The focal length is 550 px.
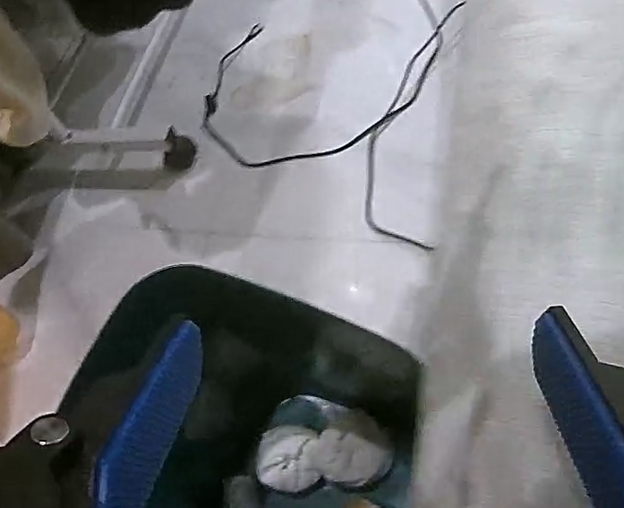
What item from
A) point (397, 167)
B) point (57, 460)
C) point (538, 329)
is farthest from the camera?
point (397, 167)

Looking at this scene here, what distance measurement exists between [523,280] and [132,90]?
0.799m

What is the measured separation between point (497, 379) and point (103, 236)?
68.8cm

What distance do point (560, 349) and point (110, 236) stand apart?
72.1 centimetres

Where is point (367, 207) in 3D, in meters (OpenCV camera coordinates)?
(0.067, -0.056, 0.658)

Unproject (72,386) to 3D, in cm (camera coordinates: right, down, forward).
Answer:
(-15.2, 8.8, 32.1)

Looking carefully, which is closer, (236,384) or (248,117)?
(236,384)

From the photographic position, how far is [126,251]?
719mm

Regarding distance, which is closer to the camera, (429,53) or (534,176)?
(534,176)

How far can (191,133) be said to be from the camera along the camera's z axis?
0.787 meters

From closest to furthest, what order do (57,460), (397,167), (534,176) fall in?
1. (57,460)
2. (534,176)
3. (397,167)

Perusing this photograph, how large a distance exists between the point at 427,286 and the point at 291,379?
0.181 meters

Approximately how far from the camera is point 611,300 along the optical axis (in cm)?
12.8

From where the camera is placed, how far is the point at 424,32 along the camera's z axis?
0.769m

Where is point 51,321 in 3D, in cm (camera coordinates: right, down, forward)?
(-36.1, 10.3, 70.1)

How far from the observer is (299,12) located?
2.827 ft

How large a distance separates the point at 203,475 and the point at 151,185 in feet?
1.389

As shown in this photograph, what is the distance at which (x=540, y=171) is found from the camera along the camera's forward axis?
6.45 inches

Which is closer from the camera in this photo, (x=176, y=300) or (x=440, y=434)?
(x=440, y=434)

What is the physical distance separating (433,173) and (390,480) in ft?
1.194

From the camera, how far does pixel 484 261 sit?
17.8cm

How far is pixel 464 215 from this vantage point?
0.703 ft

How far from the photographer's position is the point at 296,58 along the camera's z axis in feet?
2.651
